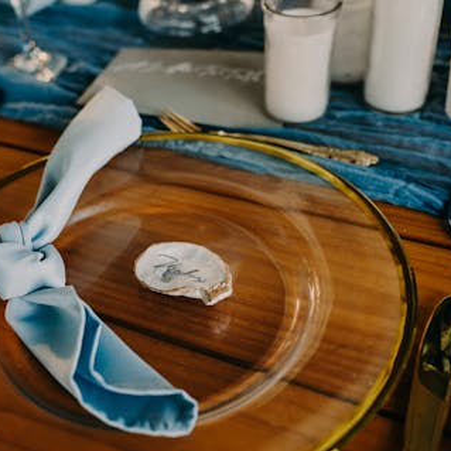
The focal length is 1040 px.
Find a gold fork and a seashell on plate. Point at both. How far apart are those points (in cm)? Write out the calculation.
Gold fork: at (286, 143), depth ≈ 84.6 cm
Seashell on plate: at (184, 272), depth ≈ 71.0 cm
Offset in the image plane ≈ 13.1 cm
Depth offset = 84.6 - 71.0 = 13.6 cm
Total distance = sqrt(offset in the image plane^2 + depth offset^2) = sqrt(13.1^2 + 13.6^2) = 18.9 cm
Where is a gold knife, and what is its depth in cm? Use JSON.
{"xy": [431, 385], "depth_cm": 61.9}
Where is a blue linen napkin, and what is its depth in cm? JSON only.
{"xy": [61, 303], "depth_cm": 66.9}
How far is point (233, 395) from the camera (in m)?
0.635
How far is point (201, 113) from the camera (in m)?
0.900
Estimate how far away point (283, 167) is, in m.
0.758
